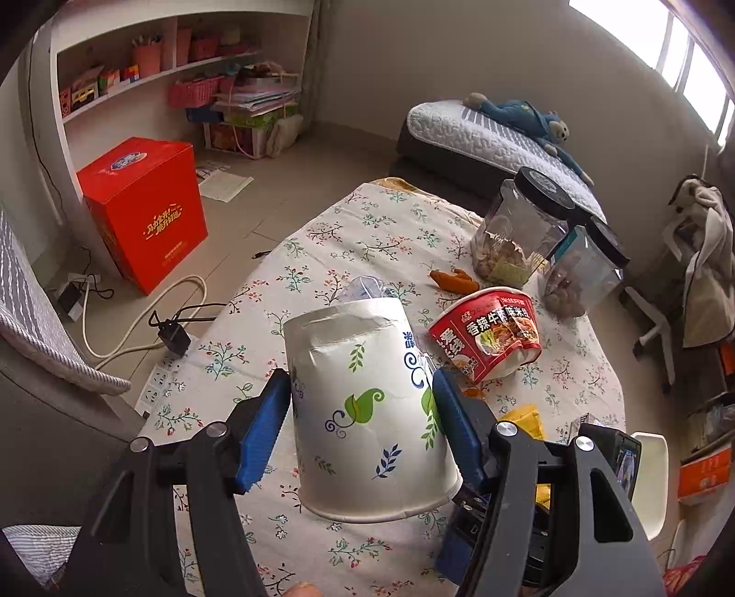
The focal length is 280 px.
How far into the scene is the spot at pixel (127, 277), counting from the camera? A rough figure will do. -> 53 cm
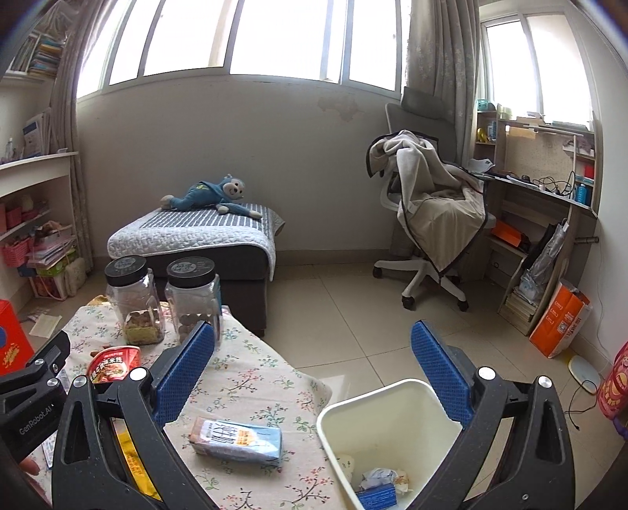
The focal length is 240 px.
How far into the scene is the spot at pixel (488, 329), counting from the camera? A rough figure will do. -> 90 cm
